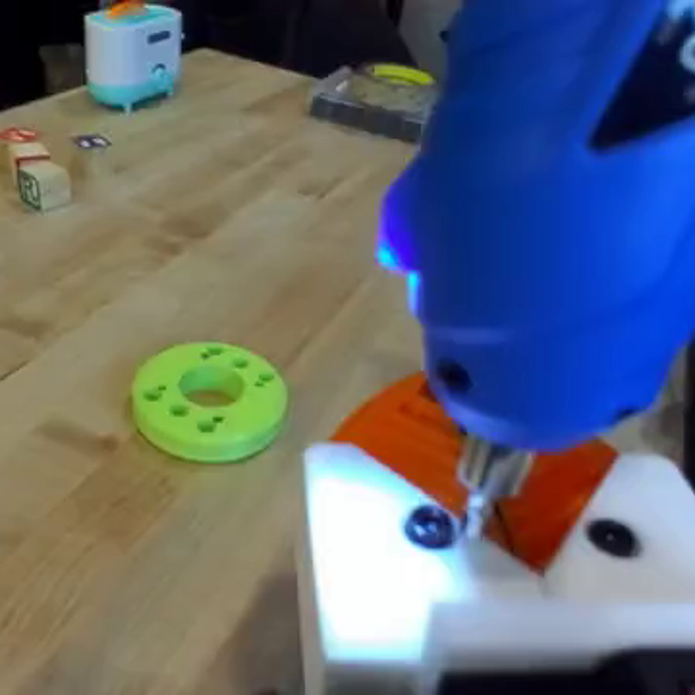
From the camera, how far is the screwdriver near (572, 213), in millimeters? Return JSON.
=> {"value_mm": 88}
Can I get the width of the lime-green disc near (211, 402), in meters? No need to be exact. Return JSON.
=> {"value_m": 0.09}
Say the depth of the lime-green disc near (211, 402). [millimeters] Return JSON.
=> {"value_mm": 419}
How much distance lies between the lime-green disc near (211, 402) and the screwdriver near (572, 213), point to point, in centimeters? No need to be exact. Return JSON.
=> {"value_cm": 34}
